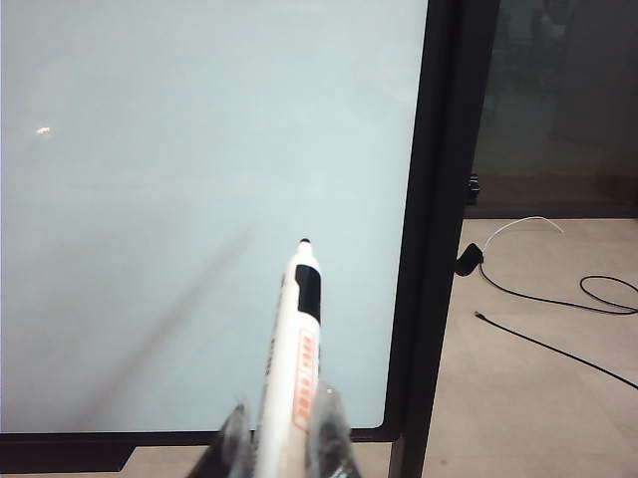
**What's the depth of the surface at [223, 298] in this frame (millimetres)? Number only.**
331

**depth from camera for the surface at [540, 133]
Answer in millimetres. Number only.**
2326

**Could you estimate how far the surface at [308, 270] is from the camera (millimetres)? Number only.**
146

**How far does the camera sit from the surface at [533, 456] (millimetres)? Number only.**
1131

**I want to know how far the surface at [118, 137] is from the camera. Answer in millimetres. Number only.**
280

**Has the surface at [160, 161] got more than 130 mm of space between it and the camera?**
Yep.

**Depth estimate for the surface at [609, 102], please. Answer in millimetres. Number only.**
2257

